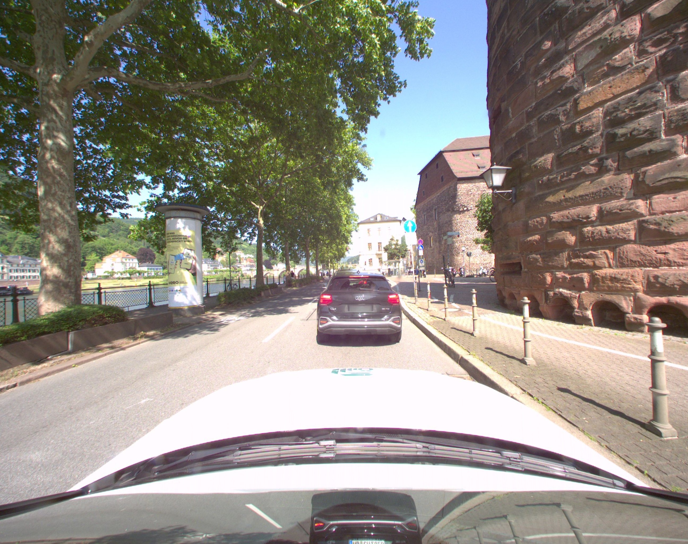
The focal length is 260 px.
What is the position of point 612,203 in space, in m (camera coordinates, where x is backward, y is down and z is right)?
(-4.69, -1.21, 4.80)

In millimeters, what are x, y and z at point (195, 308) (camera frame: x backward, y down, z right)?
(-10147, 1484, -6049)

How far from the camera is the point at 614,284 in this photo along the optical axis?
4.70m

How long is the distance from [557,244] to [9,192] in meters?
18.7

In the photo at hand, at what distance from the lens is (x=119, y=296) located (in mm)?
11034

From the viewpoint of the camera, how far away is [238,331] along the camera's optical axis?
6991 millimetres

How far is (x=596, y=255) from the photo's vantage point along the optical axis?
4883mm

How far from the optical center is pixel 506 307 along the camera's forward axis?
7.56m

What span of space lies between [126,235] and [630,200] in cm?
2443

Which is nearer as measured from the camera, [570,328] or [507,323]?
[570,328]

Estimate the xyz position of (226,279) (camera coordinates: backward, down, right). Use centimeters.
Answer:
(-2030, 71, -966)

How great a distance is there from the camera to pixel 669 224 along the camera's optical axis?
4.12m

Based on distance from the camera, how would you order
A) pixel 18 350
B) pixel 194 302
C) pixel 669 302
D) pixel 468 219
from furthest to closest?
pixel 468 219 > pixel 194 302 > pixel 18 350 > pixel 669 302

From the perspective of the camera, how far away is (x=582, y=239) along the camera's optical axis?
5065mm

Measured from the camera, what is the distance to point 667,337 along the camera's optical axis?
4.18 metres

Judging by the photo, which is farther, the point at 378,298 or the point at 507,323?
the point at 507,323

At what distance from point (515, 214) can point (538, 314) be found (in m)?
2.51

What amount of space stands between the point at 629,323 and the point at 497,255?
344cm

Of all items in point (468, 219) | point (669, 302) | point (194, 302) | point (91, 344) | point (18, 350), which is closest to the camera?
point (669, 302)

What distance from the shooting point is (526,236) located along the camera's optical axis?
623cm

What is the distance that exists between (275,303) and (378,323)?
30.9ft

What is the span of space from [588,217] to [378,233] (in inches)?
2541
